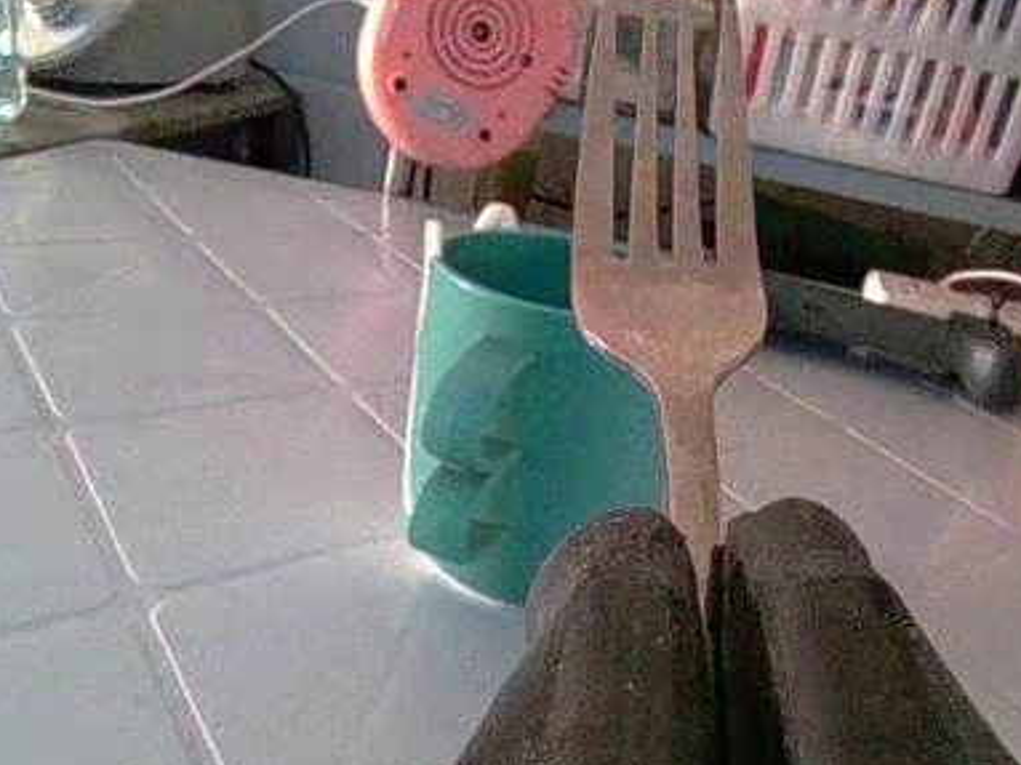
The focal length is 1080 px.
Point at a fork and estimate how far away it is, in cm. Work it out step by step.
Location: (673, 313)
Edges: (573, 298), (761, 280)
Size in the image = sqrt((761 - 573)**2 + (298 - 280)**2) = 189 px
Physical size ~ 2.3 cm
Depth = focal length * physical size / size in the image = 1080 * 2.3 / 189 = 13.1 cm
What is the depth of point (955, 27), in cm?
68.8
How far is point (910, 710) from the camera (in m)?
0.066
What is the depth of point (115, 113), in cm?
81.5
